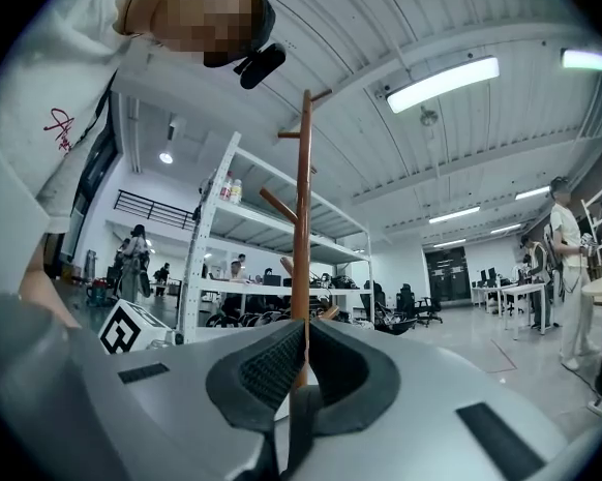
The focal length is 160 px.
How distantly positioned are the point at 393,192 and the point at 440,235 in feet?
12.614

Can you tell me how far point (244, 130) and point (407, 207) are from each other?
3.734 meters

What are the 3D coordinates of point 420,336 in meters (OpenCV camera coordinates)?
(2.617, 2.133, 2.586)

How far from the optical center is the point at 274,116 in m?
1.591

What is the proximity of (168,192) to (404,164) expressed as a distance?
24.862ft

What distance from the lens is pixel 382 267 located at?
5.546m

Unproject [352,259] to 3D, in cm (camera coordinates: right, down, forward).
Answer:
(65.9, 24.1, 194.0)

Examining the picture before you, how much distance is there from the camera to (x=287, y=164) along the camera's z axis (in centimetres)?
234.2

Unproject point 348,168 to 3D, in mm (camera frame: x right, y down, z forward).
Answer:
(775, -1204, 2383)

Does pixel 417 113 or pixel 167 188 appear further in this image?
pixel 167 188

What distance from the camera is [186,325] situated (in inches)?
21.57

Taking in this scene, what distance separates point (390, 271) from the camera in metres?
5.307

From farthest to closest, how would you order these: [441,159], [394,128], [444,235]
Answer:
1. [444,235]
2. [441,159]
3. [394,128]

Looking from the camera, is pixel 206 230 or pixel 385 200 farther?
pixel 385 200

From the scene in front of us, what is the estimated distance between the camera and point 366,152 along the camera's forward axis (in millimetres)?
2028

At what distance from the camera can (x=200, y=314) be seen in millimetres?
1938

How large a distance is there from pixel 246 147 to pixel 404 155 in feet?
7.837

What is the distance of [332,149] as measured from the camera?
2.046 meters

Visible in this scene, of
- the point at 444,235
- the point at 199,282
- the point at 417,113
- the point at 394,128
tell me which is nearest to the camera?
the point at 199,282

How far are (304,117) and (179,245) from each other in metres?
7.416

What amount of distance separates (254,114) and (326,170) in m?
1.393

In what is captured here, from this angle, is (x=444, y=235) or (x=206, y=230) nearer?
(x=206, y=230)

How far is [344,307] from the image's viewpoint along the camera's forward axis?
218.4 centimetres
